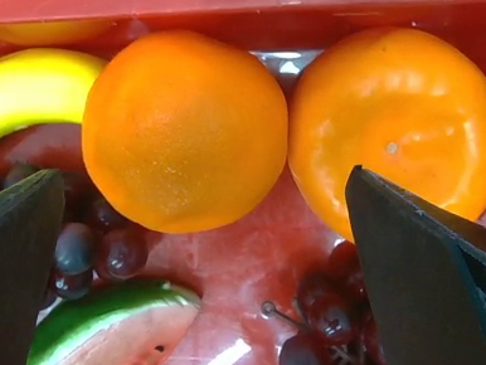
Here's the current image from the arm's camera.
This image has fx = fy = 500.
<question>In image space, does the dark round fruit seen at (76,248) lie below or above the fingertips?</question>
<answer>Below.</answer>
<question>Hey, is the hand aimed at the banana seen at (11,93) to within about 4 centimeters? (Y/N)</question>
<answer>N.</answer>
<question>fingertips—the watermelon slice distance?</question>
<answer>11.8 centimeters.</answer>
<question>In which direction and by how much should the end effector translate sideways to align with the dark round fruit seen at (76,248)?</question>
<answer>5.0 centimeters to the left.</answer>
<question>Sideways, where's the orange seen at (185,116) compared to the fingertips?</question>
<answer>0.6 centimeters to the left.</answer>
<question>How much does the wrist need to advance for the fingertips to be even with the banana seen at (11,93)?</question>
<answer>6.1 centimeters.</answer>
